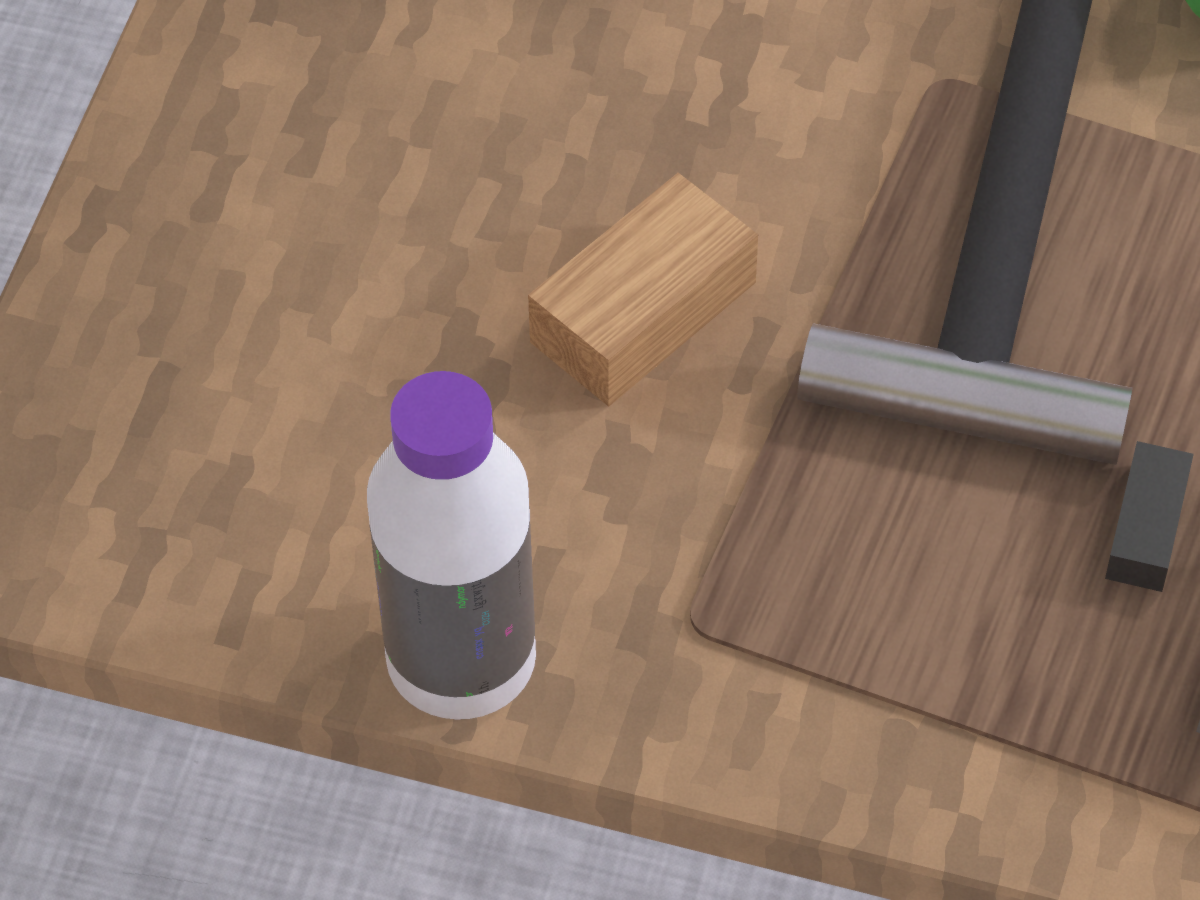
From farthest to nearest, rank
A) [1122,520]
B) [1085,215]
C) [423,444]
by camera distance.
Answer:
[1085,215] → [1122,520] → [423,444]

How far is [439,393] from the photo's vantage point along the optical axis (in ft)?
3.348

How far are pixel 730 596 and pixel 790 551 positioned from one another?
0.088 feet

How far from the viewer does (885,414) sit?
46.09 inches

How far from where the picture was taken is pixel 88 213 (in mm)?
1236

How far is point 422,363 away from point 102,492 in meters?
0.119

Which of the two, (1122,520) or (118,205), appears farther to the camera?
(118,205)

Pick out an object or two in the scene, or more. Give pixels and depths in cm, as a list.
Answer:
- bottle (452, 552): 103.8 cm
- hammer (989, 286): 118.1 cm

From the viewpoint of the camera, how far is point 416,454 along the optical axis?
1011mm

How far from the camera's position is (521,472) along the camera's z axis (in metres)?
1.052

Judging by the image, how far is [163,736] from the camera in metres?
2.028

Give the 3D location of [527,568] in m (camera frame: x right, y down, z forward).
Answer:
(-0.023, 0.037, 1.077)

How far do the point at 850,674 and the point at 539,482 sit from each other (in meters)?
0.128

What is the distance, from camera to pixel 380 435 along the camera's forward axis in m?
1.183

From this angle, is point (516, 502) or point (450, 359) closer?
point (516, 502)

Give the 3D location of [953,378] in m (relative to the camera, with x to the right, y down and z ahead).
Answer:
(0.119, -0.024, 1.160)

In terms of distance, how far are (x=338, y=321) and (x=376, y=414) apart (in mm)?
42

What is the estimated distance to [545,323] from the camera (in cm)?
118.4
